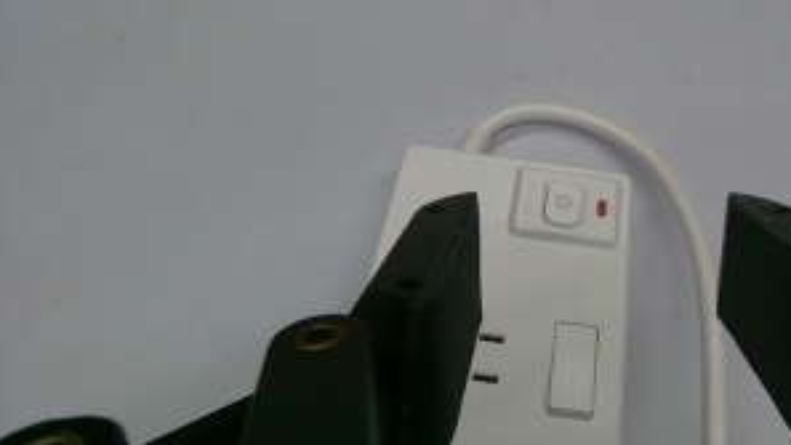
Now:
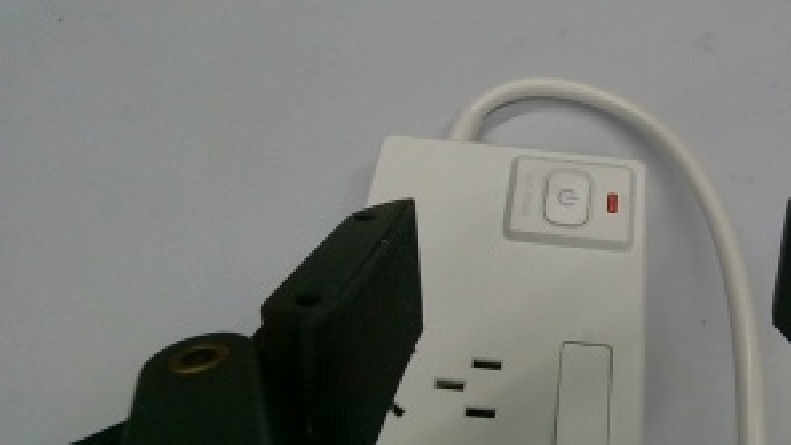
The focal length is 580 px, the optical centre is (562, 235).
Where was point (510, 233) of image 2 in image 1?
[514, 230]
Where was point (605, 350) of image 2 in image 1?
[593, 330]
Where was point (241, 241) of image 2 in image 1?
[275, 233]
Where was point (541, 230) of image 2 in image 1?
[541, 228]
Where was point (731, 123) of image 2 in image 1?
[706, 149]
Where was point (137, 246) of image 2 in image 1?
[182, 234]
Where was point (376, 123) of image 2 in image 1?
[397, 137]
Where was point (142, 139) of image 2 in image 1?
[189, 143]
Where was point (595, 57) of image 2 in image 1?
[590, 88]
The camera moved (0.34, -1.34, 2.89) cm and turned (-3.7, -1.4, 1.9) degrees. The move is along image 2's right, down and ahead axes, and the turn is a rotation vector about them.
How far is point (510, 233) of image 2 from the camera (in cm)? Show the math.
Match in image 1: (514, 230)
Lens distortion: small
With the camera's turn undone = (514, 230) rotated by (3.7, 1.4, -1.9) degrees = (527, 194)
Parallax in y = 194 − 233 = -39 px
Pixels from centre = 194 − 235 = -41 px
Depth = (focal length × move down − pixels from centre × move ahead) / parallax = (580 × (-1.34) − (-41) × 2.89) / (-39) = (-777.2 − (-118.49)) / (-39) = -658.71 / (-39) = 16.9 cm
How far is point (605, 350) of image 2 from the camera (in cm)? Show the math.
Match in image 1: (593, 330)
Lens distortion: small
With the camera's turn undone = (593, 330) rotated by (3.7, 1.4, -1.9) degrees = (609, 291)
Parallax in y = 291 − 350 = -59 px
Pixels from centre = 291 − 235 = 56 px
Depth = (focal length × move down − pixels from centre × move ahead) / parallax = (580 × (-1.34) − 56 × 2.89) / (-59) = (-777.2 − 161.84) / (-59) = -939.04 / (-59) = 15.9 cm
